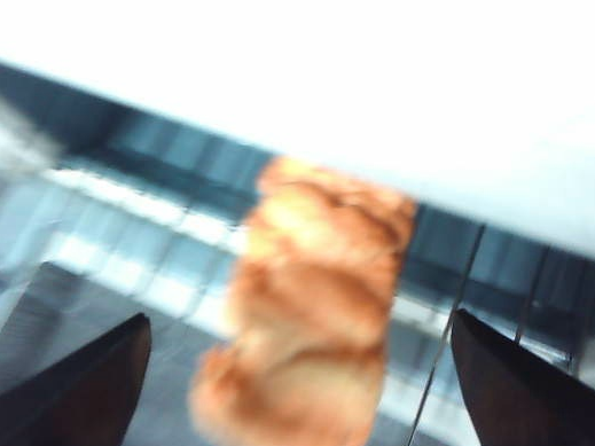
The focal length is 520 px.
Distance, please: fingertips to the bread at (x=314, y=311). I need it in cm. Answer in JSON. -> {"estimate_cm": 2.5}
